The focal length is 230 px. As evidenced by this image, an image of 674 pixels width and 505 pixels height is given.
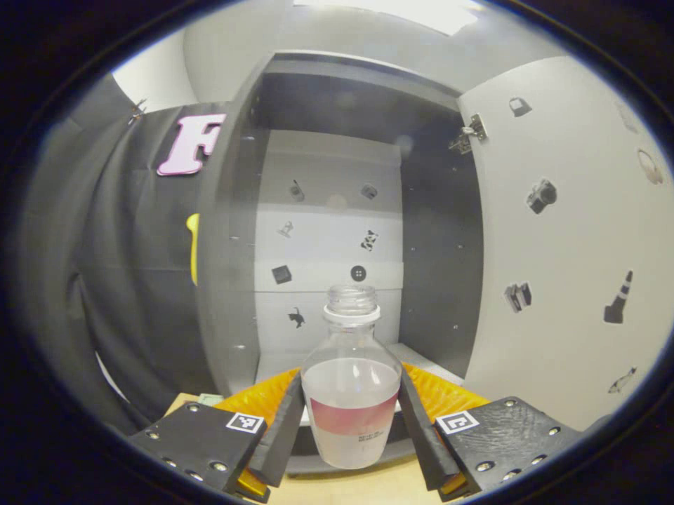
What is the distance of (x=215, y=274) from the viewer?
206 mm

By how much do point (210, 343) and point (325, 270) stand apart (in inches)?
14.96

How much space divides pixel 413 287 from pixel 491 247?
0.273 m

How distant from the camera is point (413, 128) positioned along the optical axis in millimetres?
459

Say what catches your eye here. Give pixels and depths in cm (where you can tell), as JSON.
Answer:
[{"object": "clear bottle", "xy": [350, 393]}, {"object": "cabinet door", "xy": [569, 246]}, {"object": "open grey cabinet", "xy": [331, 211], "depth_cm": 56.2}]

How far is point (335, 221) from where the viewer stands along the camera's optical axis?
1.845 ft

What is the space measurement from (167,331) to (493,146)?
1055 millimetres

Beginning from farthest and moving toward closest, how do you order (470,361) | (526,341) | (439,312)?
(439,312) > (470,361) > (526,341)

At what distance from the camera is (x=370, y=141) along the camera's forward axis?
59.9cm

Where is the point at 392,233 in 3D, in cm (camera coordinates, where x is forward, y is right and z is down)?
(60.0, 15.3, -6.1)

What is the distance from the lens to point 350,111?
1.356 ft

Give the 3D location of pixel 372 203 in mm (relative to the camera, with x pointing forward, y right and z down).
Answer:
(591, 95, -151)

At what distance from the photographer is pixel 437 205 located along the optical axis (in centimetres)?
44.9

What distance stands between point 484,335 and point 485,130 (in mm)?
402

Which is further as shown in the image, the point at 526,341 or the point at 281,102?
the point at 281,102

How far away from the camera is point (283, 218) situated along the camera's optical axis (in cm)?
53.2

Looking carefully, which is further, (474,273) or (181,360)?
(181,360)

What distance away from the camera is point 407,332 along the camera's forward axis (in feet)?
1.800
